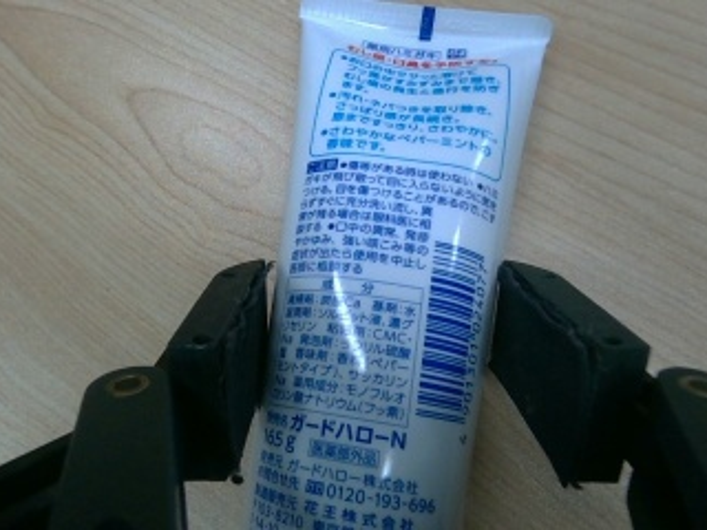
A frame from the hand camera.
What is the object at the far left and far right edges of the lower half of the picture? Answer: Those are the black fingers of a gripper.
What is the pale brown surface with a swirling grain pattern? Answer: A wood-grain tabletop.
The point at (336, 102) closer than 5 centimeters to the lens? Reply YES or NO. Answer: NO.
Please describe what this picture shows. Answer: The picture shows a white tube with blue Japanese text and a barcode, positioned between two black gripper fingers above a light wood-grain surface.
